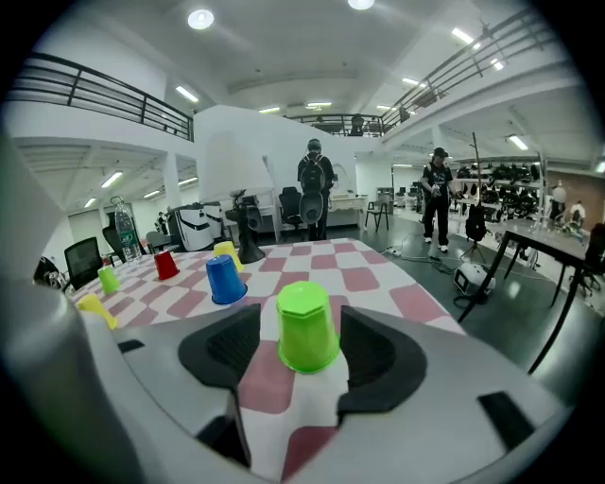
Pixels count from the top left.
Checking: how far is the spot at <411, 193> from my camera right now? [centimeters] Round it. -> around 575 centimeters
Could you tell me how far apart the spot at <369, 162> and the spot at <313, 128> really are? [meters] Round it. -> around 3.58 meters
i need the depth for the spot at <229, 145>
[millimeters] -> around 293 millimeters
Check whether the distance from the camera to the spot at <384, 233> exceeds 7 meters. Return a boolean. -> false
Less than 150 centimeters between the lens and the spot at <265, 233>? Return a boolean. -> false
